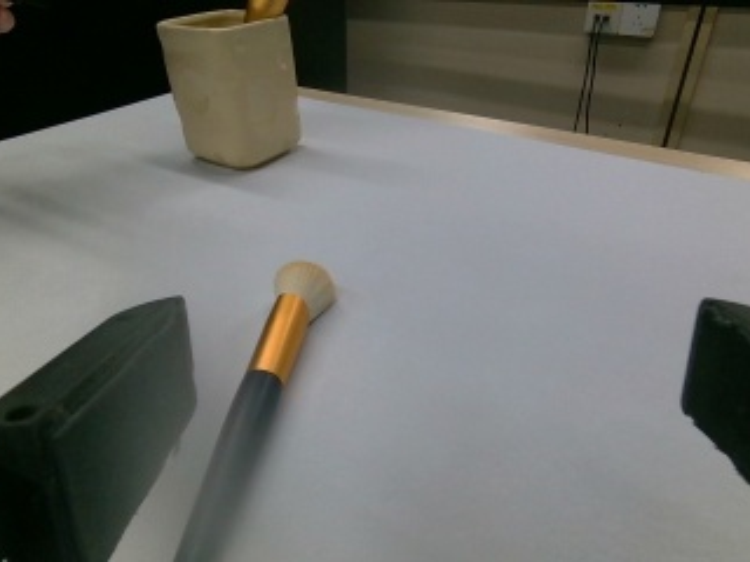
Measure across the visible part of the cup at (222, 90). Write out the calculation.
Real size ≈ 9.7 cm
Edges: (174, 101), (293, 75)
Size in the image = √((293 - 174)² + (101 - 75)²) = 122 px
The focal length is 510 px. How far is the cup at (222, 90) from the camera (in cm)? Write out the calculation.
Depth = focal length × real size / size in the image = 510 × 9.7 / 122 = 40.5 cm
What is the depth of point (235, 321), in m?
0.260
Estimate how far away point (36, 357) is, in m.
0.242
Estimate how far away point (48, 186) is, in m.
0.408
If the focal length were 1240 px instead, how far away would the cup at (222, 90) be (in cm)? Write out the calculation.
Depth = focal length × real size / size in the image = 1240 × 9.7 / 122 = 98.6 cm
